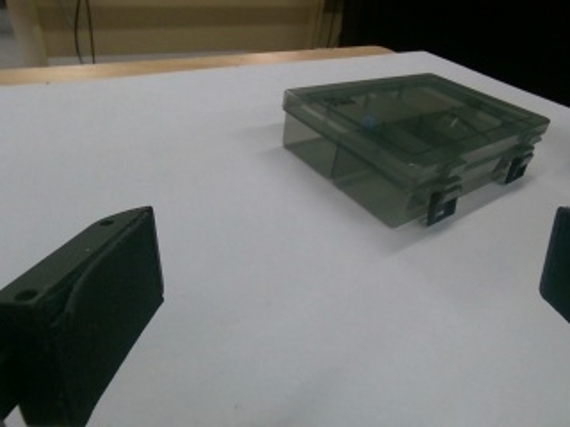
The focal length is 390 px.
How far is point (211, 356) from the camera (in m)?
0.164
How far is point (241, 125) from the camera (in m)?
0.344
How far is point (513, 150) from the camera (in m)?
0.315
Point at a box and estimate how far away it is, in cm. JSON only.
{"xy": [410, 137], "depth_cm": 27.1}
